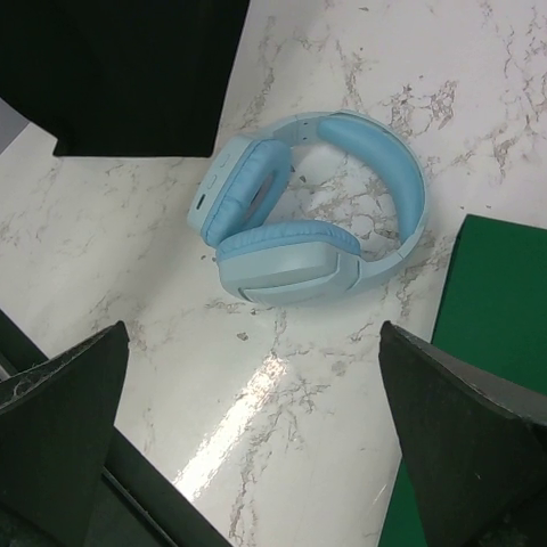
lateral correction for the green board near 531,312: right by 8 inches
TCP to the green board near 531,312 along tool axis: 4 inches
